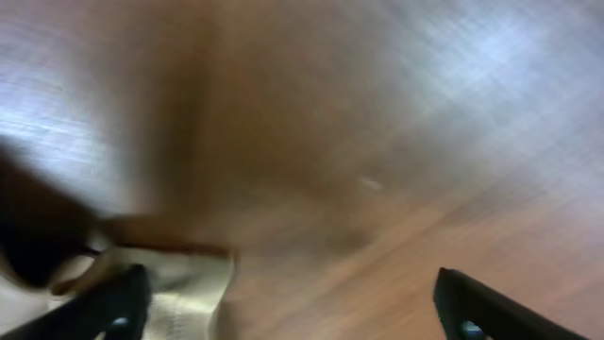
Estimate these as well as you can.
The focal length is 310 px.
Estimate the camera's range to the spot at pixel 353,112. The spot at pixel 353,112 sits about 84 mm away.
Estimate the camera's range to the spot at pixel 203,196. The spot at pixel 203,196 sits about 89 mm away.
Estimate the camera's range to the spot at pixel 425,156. The spot at pixel 425,156 sits about 96 mm away.
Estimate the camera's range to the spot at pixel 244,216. The spot at pixel 244,216 sits about 96 mm away.
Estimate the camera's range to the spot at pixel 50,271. The spot at pixel 50,271 sits about 90 mm away.
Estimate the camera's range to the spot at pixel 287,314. The spot at pixel 287,314 sits about 127 mm away.
